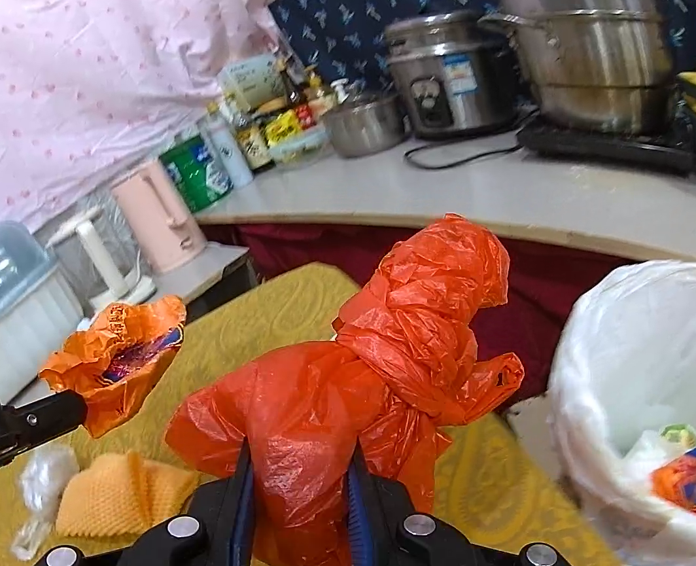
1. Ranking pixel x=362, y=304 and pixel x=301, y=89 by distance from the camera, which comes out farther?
pixel x=301, y=89
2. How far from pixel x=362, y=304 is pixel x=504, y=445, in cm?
16.1
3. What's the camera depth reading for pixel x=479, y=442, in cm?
24.2
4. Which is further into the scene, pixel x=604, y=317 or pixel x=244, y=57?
pixel x=244, y=57
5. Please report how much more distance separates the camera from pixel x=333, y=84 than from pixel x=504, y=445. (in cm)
87.1
